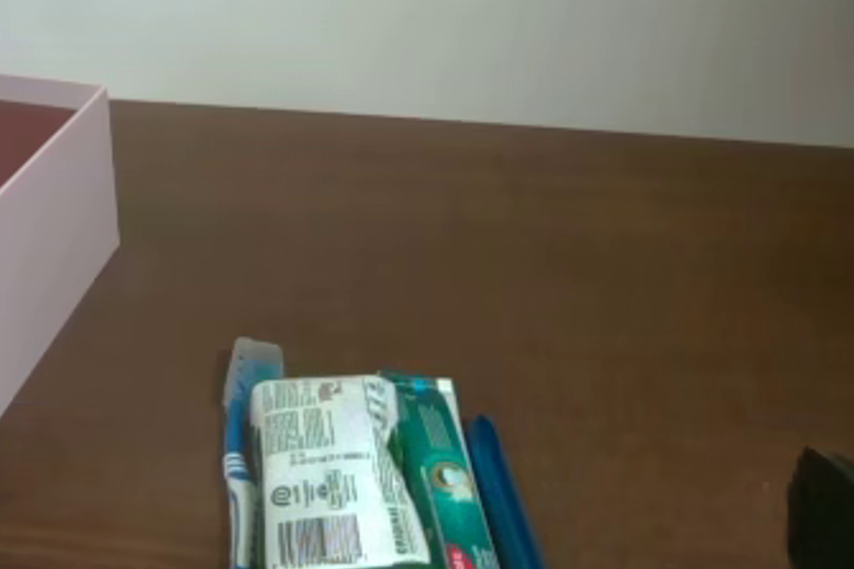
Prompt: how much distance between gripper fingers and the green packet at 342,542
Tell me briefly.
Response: Around 175 mm, I'd say.

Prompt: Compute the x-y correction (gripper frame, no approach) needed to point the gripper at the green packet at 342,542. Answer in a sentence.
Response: The gripper should go 3 mm to the right and 130 mm down.

